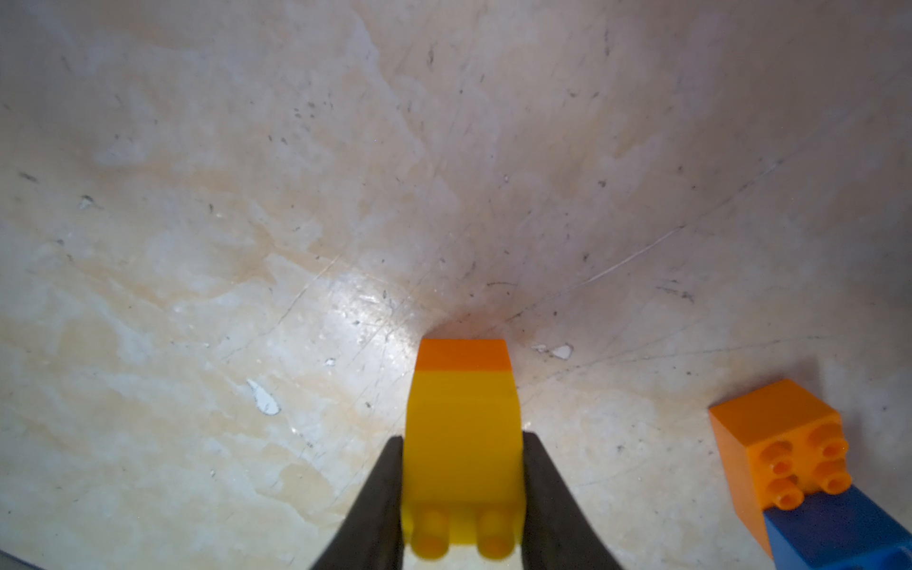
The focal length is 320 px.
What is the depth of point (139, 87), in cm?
9.2
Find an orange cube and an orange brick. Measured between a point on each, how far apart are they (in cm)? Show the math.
Orange cube: pixel (780, 440), depth ≈ 11.0 cm
Orange brick: pixel (464, 354), depth ≈ 10.8 cm
Offset in the image plane ≈ 11.3 cm
Depth offset = 11.0 - 10.8 = 0.2 cm
Straight-line distance = sqrt(offset in the image plane^2 + depth offset^2) = sqrt(11.3^2 + 0.2^2) = 11.3 cm
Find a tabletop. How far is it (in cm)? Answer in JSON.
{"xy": [246, 197], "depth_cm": 10.2}
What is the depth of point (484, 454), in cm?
8.3
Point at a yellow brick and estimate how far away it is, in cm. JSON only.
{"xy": [464, 424], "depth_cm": 8.6}
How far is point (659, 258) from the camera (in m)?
0.109
